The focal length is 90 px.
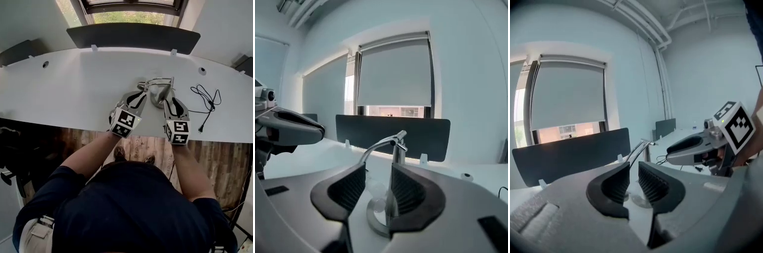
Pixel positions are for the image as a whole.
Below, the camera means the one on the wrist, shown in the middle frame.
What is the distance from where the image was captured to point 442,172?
1.271 feet

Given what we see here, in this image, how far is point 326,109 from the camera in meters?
1.05

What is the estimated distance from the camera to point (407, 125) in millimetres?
491

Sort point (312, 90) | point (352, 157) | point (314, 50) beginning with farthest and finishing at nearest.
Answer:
point (312, 90), point (314, 50), point (352, 157)

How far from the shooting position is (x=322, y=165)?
0.44 meters

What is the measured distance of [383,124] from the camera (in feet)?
1.81

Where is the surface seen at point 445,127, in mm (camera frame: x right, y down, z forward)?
(328, 7, 409)

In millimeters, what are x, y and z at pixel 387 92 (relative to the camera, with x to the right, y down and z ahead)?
(55, -306, 790)

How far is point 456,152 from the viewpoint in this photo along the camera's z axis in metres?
0.47

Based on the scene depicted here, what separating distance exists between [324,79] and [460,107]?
1.48 m

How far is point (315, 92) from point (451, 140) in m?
1.67

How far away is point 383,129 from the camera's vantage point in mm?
557

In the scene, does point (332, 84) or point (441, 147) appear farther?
point (332, 84)

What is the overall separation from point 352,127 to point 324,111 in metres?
0.71

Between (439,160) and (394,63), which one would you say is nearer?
(439,160)

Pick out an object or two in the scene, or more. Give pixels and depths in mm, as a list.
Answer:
- upright post (397,151): 154 mm

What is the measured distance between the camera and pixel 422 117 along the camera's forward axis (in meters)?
0.80

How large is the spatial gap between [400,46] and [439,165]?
1.01 m
